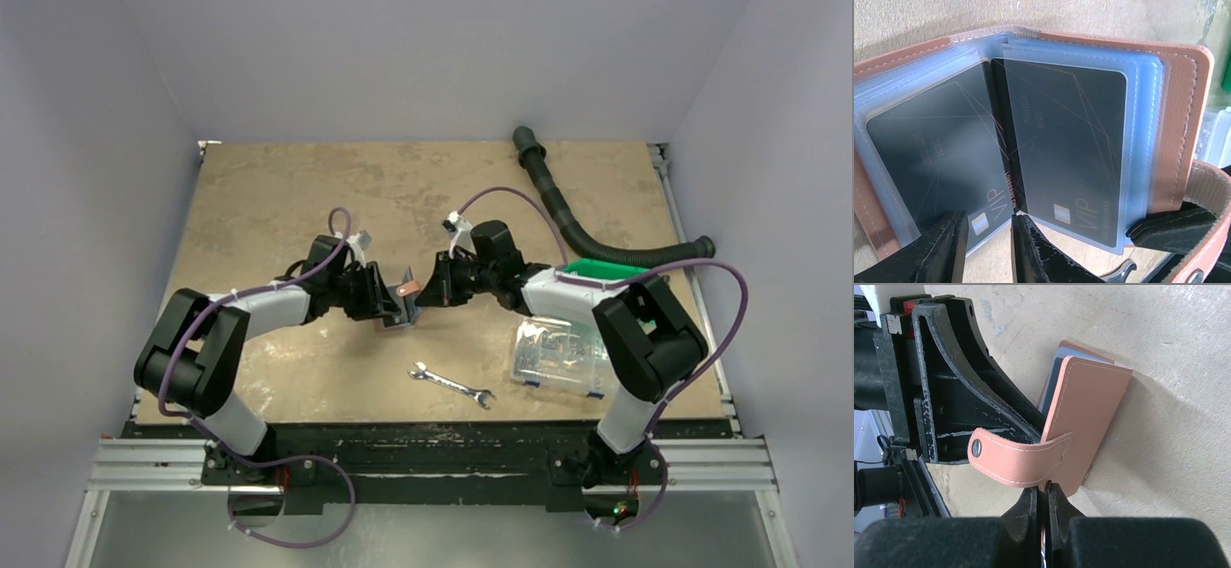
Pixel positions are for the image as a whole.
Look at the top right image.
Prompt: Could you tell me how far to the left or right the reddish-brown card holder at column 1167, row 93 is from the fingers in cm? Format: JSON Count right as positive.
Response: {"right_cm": 6.2}

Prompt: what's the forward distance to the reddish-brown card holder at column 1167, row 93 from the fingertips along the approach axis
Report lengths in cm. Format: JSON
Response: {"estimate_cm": 1.1}

